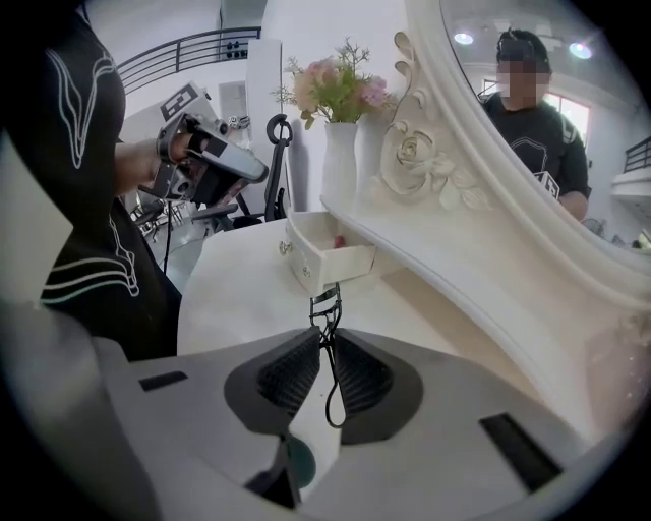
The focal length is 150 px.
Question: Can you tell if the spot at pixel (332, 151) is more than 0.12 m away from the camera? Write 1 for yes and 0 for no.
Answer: 1

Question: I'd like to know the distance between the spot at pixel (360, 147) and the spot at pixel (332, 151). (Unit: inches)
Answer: 3.3 in

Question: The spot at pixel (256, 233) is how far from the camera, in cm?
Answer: 36.8 cm

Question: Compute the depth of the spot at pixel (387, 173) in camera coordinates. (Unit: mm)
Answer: 272 mm

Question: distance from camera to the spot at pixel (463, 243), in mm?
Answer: 174 mm

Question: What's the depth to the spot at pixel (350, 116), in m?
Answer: 0.259 m

